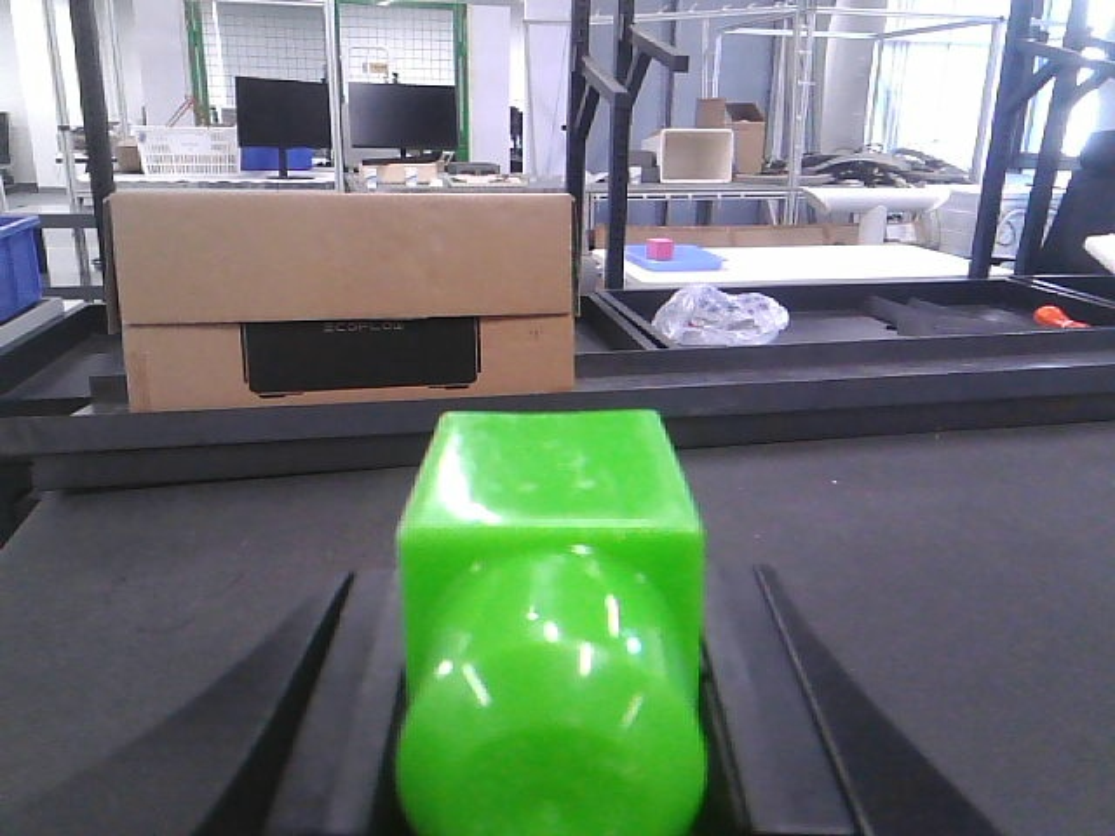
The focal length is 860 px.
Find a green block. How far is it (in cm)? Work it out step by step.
Location: (549, 497)
Endpoints: (403, 622), (702, 622)
Size in pixels = 702 - 403 = 299 px
True size ≈ 3.0 cm
Distance = focal length * true size / size in pixels = 860 * 3.0 / 299 = 8.6 cm
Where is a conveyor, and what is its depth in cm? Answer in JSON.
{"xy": [976, 577], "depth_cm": 70.8}
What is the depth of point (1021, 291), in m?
1.91
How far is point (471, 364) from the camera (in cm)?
92.8
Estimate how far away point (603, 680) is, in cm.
7.6
